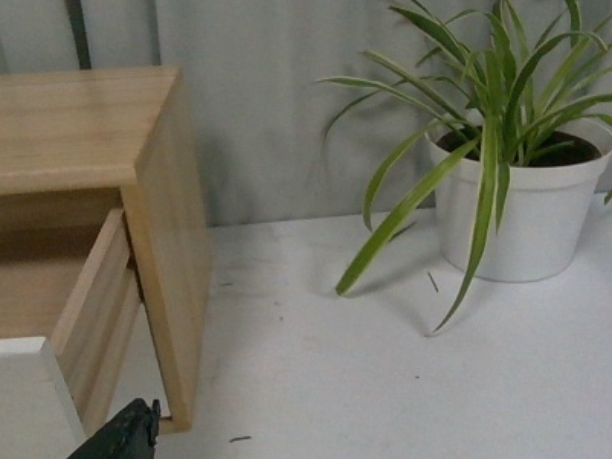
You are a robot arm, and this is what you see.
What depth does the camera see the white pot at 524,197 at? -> 53.7 cm
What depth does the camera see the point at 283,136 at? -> 66.6 cm
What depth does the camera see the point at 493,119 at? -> 51.7 cm
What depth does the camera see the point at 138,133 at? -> 39.2 cm
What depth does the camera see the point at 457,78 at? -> 64.5 cm
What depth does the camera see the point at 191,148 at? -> 57.8 cm
